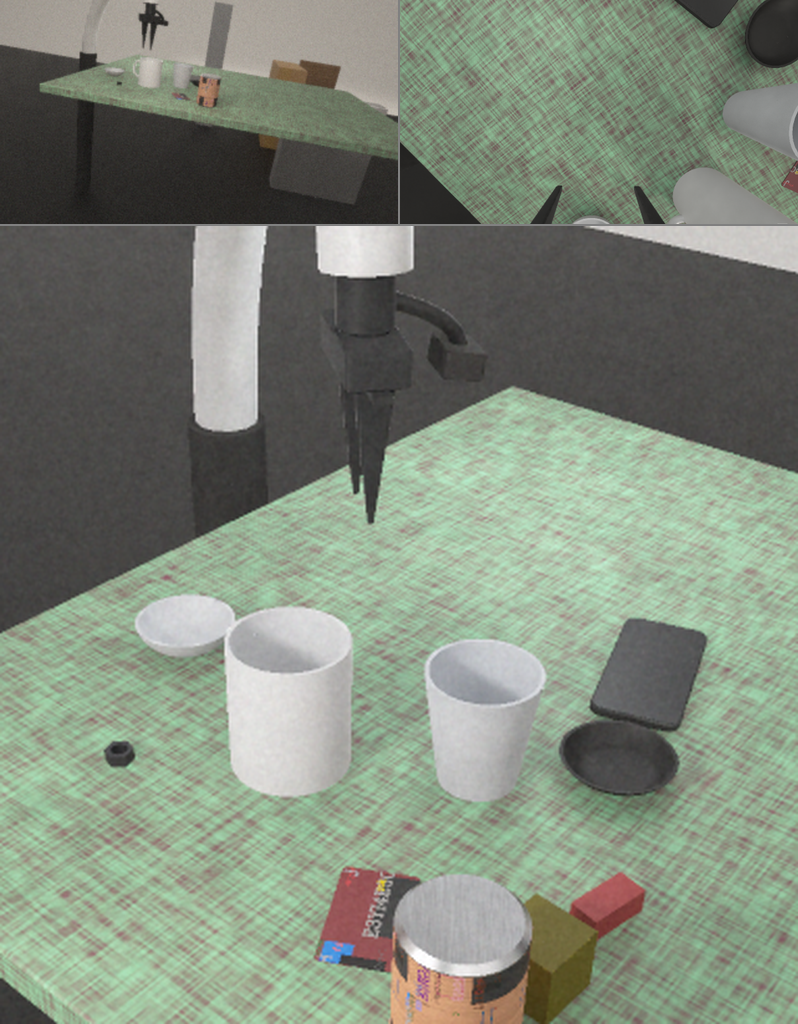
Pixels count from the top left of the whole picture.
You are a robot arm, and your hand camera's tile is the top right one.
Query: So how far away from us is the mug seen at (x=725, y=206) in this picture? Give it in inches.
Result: 6.9 inches, roughly.
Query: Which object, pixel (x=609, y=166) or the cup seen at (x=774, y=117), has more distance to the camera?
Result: Pixel (x=609, y=166), I'd say.
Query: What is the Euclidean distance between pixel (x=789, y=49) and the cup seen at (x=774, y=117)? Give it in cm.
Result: It comes to 13.8 centimeters.
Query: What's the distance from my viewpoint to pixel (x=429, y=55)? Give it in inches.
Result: Pixel (x=429, y=55) sits about 8.8 inches away.
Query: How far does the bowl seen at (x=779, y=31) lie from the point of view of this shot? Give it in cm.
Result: I'd say 22.0 centimeters.
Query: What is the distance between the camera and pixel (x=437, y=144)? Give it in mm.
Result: Looks like 240 millimeters.
